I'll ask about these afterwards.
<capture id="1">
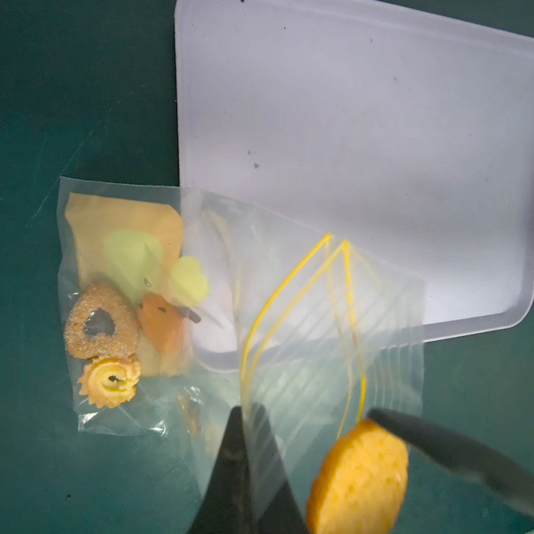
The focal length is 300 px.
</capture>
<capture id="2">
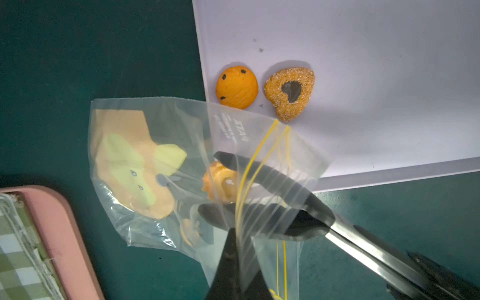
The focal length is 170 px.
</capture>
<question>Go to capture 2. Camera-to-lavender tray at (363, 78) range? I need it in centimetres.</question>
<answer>18.0 cm</answer>
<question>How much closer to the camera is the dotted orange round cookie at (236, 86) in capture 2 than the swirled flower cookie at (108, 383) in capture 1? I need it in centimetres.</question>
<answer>3.3 cm</answer>
